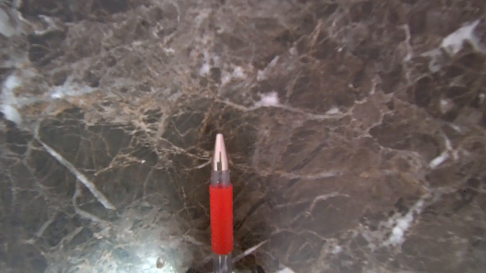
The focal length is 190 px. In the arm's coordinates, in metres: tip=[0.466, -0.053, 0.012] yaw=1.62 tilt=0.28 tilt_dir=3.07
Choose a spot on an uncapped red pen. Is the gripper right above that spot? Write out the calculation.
Uncapped red pen: pixel (221, 214)
Spot straight below the gripper: (221, 257)
Gap right in the picture: about 0.000 m
Gap up in the picture: about 0.025 m
Picture right, in the arm's axes = (cos(yaw), sin(yaw)) = (cos(1.62), sin(1.62)) = (-0.049, 0.999)
Picture up, in the arm's axes = (-sin(yaw), cos(yaw)) = (-0.999, -0.049)
Move = gap right * picture right + gap up * picture up = 0.000 * (-0.049, 0.999) + 0.025 * (-0.999, -0.049) = (-0.025, -0.001) m
New position = tip + move = (0.466, -0.053) + (-0.025, -0.001) = (0.441, -0.054) m
Length of the move = sqrt((-0.025)^2 + (-0.001)^2) = 0.025 m
Lined up (within 0.02 m)? 0.025 >= 0.02, so no
